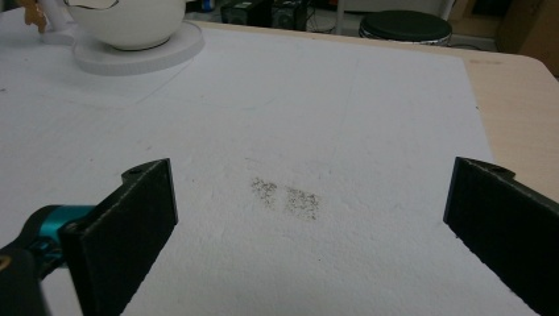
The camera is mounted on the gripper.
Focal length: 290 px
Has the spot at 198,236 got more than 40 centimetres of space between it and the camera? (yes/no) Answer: No.
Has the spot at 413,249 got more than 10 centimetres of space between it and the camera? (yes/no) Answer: Yes.
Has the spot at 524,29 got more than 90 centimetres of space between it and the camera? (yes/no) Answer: Yes.
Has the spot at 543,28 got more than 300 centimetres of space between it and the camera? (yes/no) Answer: No.
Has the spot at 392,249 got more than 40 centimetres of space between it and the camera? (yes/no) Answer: No.
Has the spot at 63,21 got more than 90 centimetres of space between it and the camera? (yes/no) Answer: No.
